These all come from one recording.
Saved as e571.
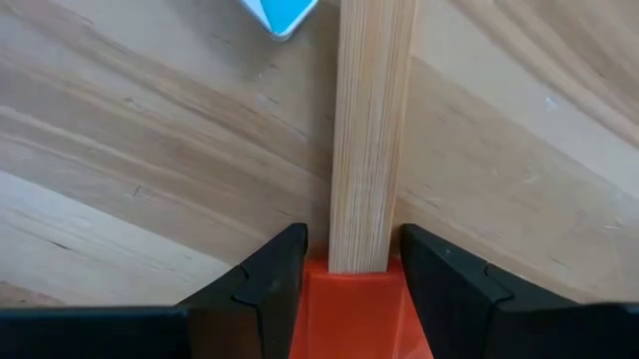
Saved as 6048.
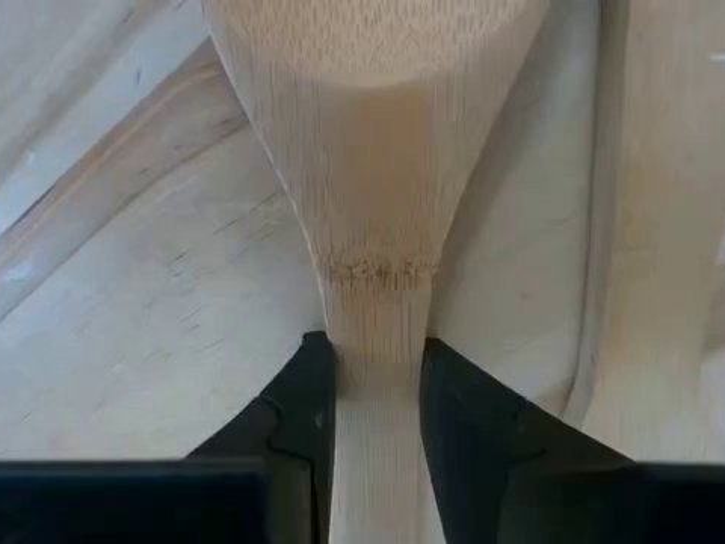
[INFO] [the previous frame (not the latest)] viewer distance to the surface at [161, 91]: 7.6 cm.
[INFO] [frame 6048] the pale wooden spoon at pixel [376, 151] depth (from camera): 7.9 cm.
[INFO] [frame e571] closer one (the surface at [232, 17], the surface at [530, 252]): The surface at [232, 17].
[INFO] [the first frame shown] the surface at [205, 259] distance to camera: 9.6 cm.
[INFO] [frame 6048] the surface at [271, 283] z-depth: 7.8 cm.
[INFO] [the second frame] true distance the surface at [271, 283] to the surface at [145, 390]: 3.4 cm.
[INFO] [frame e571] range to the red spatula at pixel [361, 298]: 9.5 cm.
